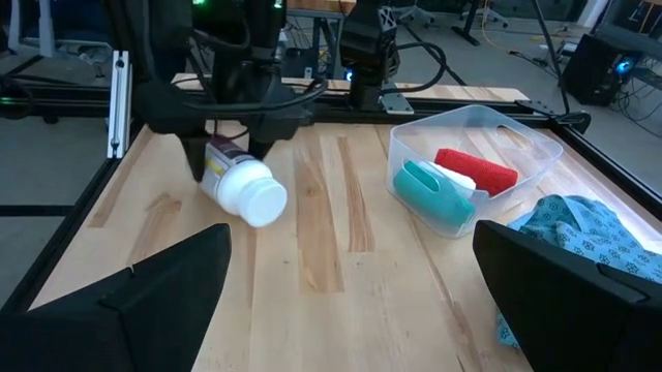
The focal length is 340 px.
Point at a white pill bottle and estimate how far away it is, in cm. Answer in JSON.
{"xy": [238, 182], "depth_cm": 32.7}
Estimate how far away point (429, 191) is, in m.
0.384
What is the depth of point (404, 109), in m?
0.591
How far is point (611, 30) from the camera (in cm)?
308.2
